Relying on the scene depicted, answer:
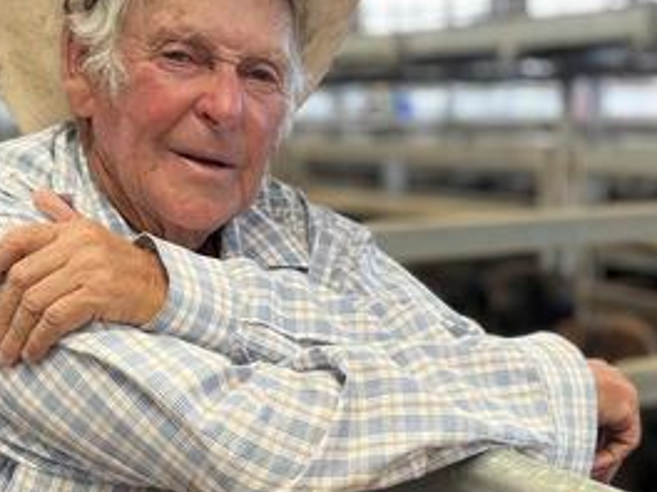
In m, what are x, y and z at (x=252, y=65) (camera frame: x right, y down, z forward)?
(-0.08, -0.19, 1.32)

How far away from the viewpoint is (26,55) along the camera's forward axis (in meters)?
1.56

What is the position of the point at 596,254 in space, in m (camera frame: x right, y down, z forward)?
(1.69, 0.05, 7.66)

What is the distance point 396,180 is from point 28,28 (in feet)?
24.6

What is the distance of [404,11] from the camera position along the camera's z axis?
407 inches

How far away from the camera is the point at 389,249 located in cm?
244

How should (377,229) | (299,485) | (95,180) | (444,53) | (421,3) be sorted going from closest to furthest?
1. (299,485)
2. (95,180)
3. (377,229)
4. (444,53)
5. (421,3)

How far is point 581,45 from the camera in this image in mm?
5661

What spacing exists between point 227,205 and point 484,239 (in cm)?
144

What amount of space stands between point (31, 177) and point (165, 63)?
182mm

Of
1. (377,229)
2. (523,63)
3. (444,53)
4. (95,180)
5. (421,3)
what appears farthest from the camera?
(421,3)

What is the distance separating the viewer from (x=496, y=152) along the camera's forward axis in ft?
24.5

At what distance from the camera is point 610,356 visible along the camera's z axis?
4914 mm

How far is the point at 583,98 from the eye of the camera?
34.0 ft

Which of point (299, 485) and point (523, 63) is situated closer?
point (299, 485)

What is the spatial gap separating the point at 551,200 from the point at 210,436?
19.6ft

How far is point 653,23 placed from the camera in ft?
16.2

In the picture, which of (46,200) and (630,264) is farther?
(630,264)

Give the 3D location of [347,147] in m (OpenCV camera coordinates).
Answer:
(0.15, -0.75, 9.34)

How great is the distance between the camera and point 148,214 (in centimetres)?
134

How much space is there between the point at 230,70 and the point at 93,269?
0.33m

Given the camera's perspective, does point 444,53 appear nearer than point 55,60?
No

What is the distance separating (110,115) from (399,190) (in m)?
7.87
